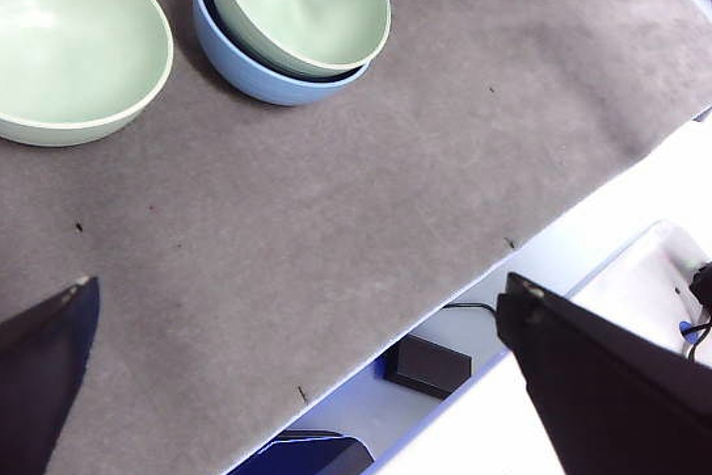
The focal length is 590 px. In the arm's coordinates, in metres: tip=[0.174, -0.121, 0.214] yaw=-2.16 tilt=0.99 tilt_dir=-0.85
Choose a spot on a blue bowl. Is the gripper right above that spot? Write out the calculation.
Blue bowl: pixel (256, 79)
Spot straight below the gripper: (145, 450)
Offset right in the picture ≈ 0.032 m
Offset up in the picture ≈ 0.214 m
Picture right, in the arm's axes = (cos(yaw), sin(yaw)) = (cos(-2.16), sin(-2.16)) = (-0.556, -0.831)
Picture up, in the arm's axes = (-sin(yaw), cos(yaw)) = (0.831, -0.556)
Move = offset right × picture right + offset up × picture up = 0.032 × (-0.556, -0.831) + 0.214 × (0.831, -0.556) = (0.160, -0.146) m
Target = tip + move = (0.174, -0.121) + (0.160, -0.146) = (0.334, -0.267) m
Length of the move = √(0.160² + (-0.146)²) = 0.217 m
Lined up (within 0.02 m)? 0.217 ≥ 0.02, so no
